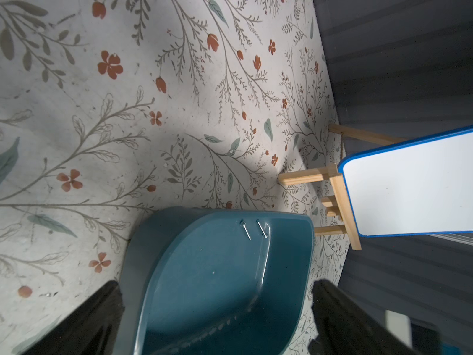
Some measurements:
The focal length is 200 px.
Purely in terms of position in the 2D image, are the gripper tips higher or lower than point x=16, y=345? The gripper tips are higher in the 2D image.
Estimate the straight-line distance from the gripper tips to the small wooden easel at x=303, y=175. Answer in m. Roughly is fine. Around 0.24 m, I'd say.
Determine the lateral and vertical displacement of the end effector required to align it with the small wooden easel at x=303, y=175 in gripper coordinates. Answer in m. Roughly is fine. Move 0.13 m right and 0.04 m down.
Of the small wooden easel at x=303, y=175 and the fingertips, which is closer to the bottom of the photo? The fingertips are nearer the bottom of the photo than the small wooden easel at x=303, y=175.
